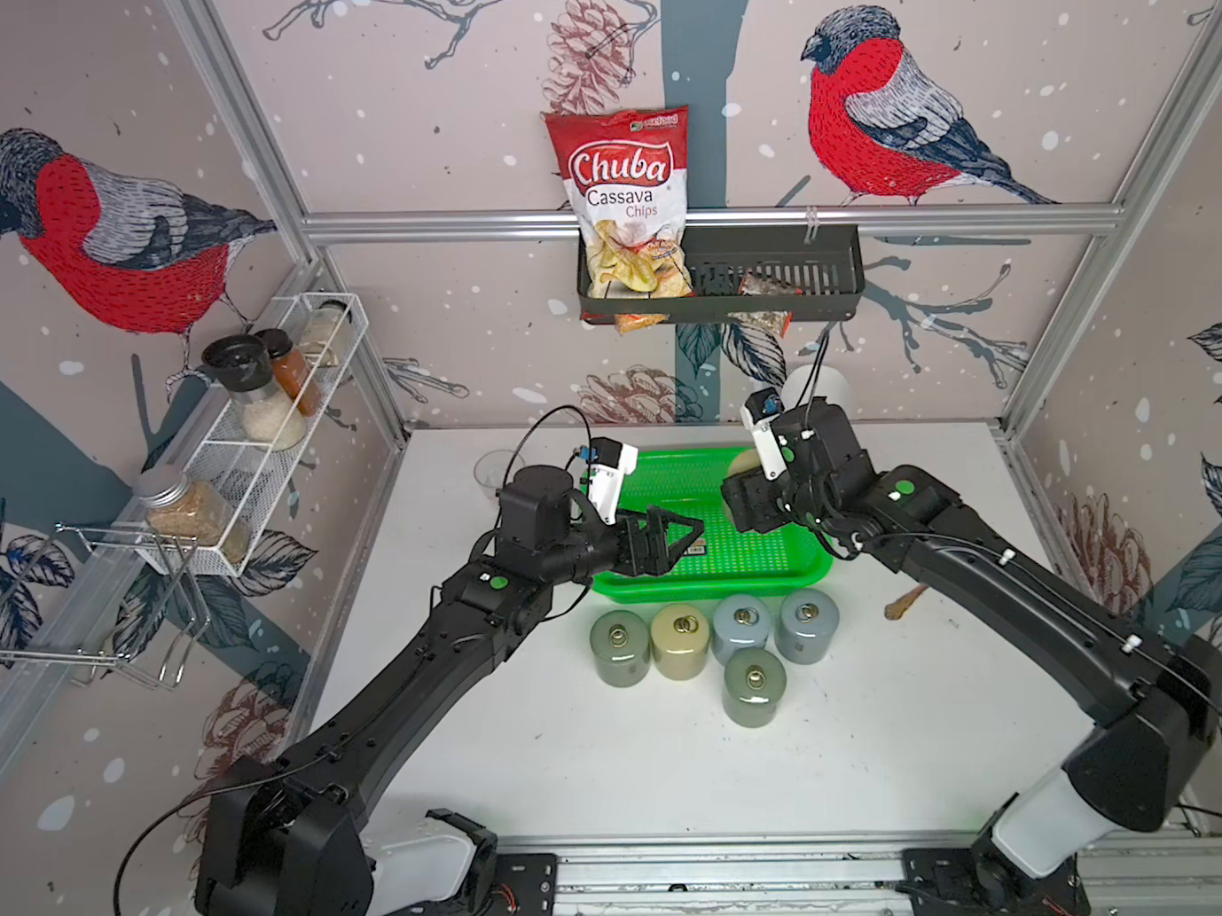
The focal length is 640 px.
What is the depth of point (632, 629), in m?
0.869
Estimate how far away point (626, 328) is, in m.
0.911
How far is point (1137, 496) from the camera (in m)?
0.945
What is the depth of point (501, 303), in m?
1.089
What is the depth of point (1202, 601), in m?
0.837
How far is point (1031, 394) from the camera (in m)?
1.199
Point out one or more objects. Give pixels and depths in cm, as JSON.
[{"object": "dark green tea canister", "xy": [620, 639], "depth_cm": 84.8}, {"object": "white wire spice rack", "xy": [320, 334], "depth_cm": 85.4}, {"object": "Chuba cassava chips bag", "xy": [638, 246], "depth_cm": 87.5}, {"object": "pale spice jar", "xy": [323, 338], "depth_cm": 85.1}, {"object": "snack packet in basket", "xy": [751, 285], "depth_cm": 92.5}]
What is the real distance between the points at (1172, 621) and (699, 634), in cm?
65.3
